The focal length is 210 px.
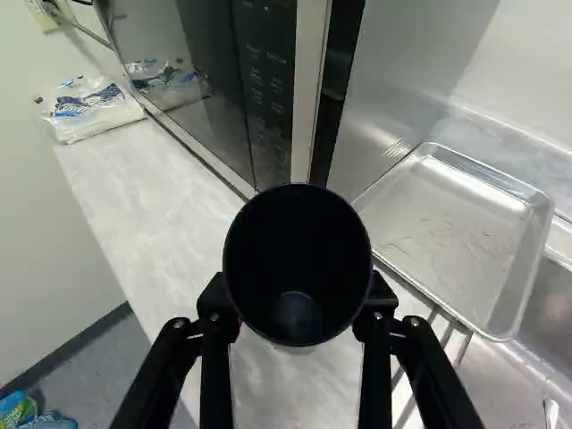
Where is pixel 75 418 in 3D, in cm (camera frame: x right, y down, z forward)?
(-78.7, 70.6, 71.3)

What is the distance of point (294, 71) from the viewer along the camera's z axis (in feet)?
0.441

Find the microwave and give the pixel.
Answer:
[269, 81]

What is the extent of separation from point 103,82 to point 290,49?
0.578 m

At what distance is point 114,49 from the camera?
0.386 meters

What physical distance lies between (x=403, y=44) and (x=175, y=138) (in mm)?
475

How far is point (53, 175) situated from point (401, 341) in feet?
2.518

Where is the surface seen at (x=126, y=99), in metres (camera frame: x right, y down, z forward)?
(-0.396, -0.292, 0.493)

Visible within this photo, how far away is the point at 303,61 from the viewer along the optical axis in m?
0.124

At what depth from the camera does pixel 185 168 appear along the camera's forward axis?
16.62 inches

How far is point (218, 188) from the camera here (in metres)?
0.389

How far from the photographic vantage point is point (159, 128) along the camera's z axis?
0.494 m

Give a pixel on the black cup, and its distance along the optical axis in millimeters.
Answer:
[297, 227], 152 millimeters

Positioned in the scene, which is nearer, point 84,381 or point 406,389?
point 406,389

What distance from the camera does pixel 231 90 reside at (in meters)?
0.197

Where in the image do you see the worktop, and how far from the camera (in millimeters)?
[134, 191], 378 millimeters

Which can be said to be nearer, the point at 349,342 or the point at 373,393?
the point at 373,393

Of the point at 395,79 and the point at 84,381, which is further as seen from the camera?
the point at 84,381

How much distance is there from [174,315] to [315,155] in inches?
9.53

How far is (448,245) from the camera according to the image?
314 mm
